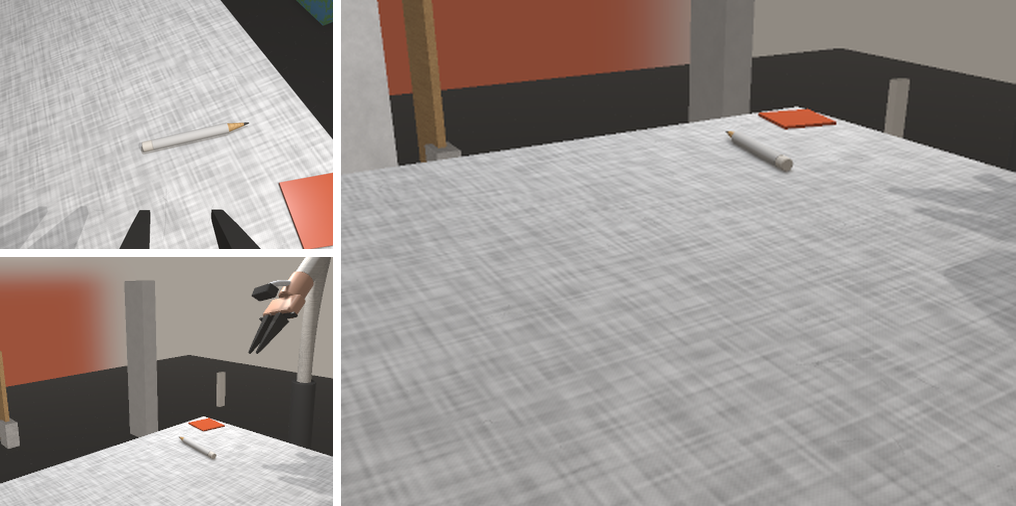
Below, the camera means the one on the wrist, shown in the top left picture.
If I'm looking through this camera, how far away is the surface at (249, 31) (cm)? 164.5 cm
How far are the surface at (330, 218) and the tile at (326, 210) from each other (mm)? 8 mm
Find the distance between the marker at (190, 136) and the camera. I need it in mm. 382 mm
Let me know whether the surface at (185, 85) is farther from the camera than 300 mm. yes
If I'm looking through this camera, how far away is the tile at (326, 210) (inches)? 12.7 in
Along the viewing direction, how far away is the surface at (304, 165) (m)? 0.355 m
